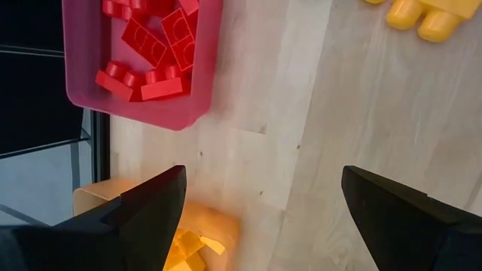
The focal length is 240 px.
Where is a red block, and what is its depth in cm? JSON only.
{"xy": [123, 81], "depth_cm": 33.1}
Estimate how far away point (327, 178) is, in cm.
30.6
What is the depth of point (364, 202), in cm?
9.0
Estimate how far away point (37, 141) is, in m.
1.267
